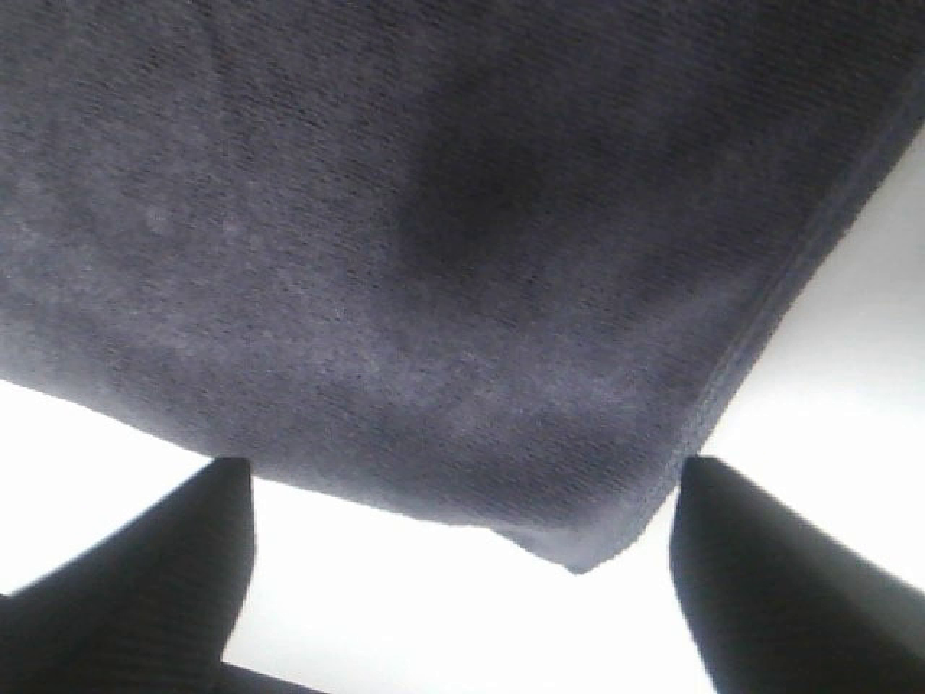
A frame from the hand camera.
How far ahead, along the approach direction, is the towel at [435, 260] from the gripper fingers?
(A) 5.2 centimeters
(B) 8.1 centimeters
A
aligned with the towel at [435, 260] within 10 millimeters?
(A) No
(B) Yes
A
